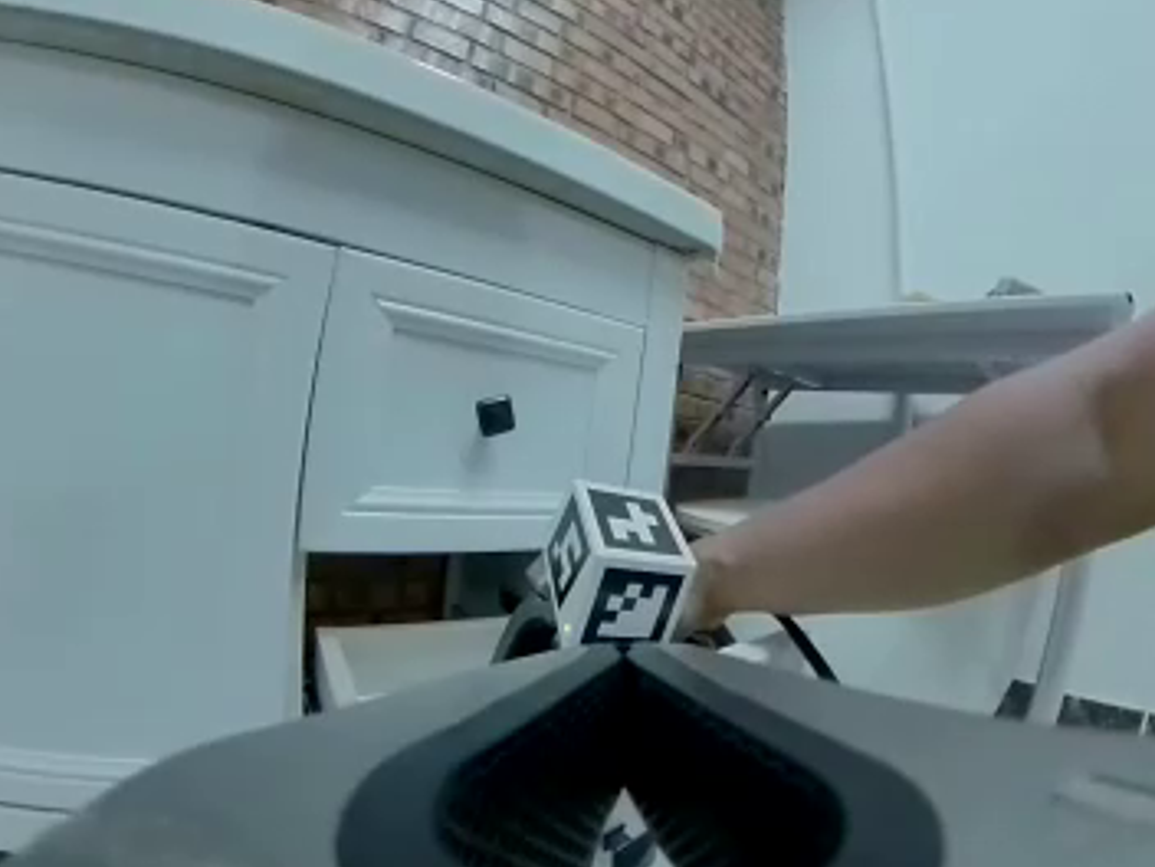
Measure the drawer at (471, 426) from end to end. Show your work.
Real size ≈ 21.6 cm
Opposite edges: (454, 550), (491, 287)
Size in pixels = √((491 - 454)² + (550 - 287)²) = 266 px
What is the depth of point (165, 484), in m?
0.262
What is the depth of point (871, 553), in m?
0.238
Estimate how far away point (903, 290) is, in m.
1.095
